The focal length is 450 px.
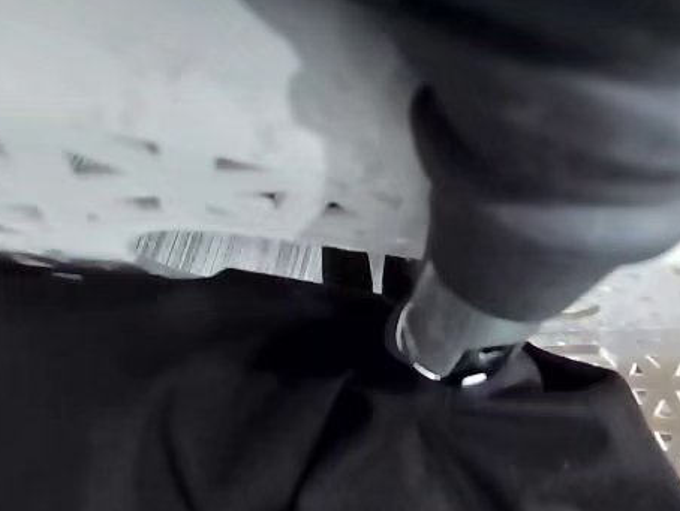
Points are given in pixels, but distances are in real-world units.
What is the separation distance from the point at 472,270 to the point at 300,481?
89mm

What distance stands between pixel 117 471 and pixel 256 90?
0.134 m

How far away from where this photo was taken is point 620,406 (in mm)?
106

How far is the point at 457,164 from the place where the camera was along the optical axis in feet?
0.169

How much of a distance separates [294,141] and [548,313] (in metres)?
0.051

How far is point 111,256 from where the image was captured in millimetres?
125

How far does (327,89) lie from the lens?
64 millimetres

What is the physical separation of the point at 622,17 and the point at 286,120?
51 millimetres

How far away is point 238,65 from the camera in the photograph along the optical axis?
0.065 meters

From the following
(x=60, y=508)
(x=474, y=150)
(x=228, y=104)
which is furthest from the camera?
(x=60, y=508)

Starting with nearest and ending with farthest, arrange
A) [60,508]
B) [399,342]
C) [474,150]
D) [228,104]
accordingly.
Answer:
[474,150], [228,104], [399,342], [60,508]

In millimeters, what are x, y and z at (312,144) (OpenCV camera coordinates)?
(-5, -19, 79)

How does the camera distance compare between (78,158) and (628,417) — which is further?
(628,417)

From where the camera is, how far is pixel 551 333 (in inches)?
5.39

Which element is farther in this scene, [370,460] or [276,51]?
[370,460]

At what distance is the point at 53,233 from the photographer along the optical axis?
0.345 ft

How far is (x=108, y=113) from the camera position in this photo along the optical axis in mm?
66

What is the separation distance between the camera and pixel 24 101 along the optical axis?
62mm

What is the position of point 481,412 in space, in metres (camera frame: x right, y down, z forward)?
(0.035, 0.038, 0.107)

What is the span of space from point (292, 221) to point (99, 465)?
0.363ft

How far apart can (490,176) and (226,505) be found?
0.124 m

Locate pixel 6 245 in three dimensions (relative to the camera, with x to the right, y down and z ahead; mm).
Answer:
(-74, -2, 110)
